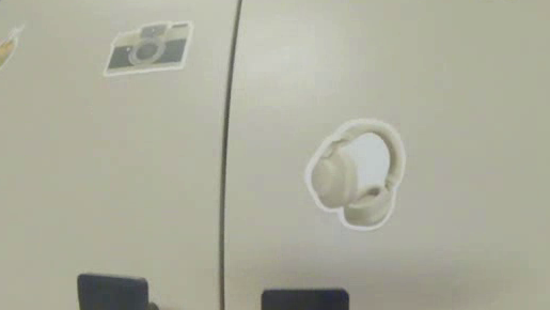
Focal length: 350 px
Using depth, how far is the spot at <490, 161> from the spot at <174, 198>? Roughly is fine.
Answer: 16 cm or so.
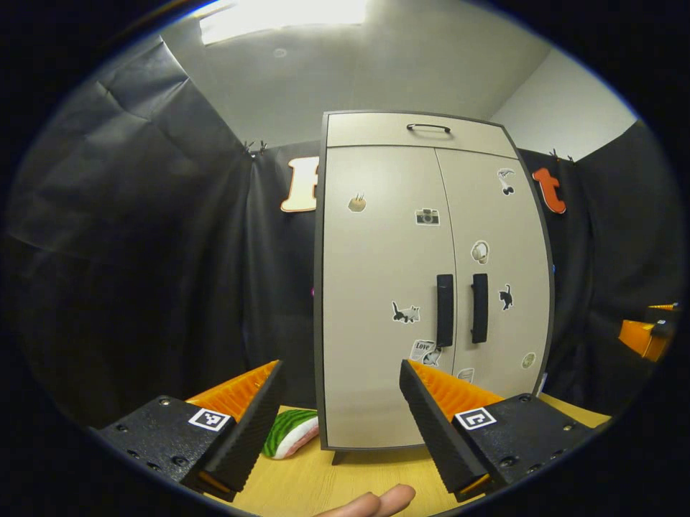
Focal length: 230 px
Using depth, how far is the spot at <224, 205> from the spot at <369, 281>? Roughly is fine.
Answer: 68 cm or so.
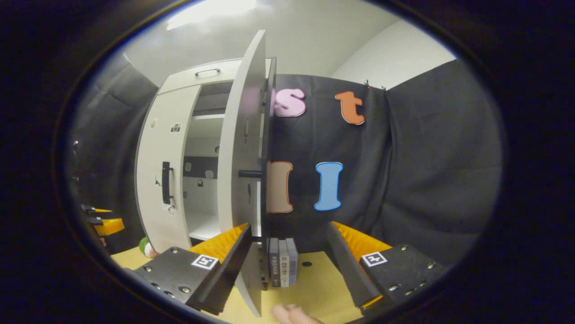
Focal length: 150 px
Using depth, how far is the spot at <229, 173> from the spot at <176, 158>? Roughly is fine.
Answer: 30 cm or so.
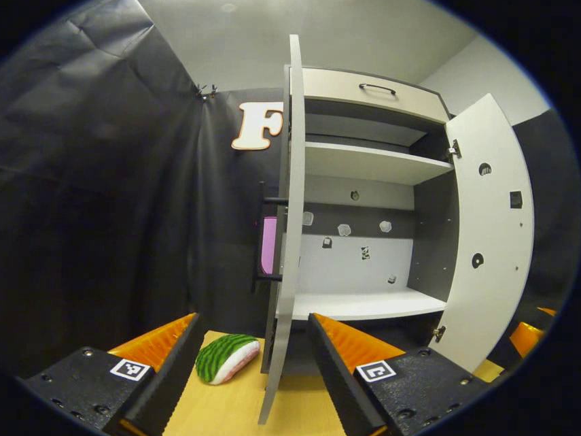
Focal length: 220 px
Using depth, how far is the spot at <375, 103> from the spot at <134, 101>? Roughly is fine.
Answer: 70 cm or so.
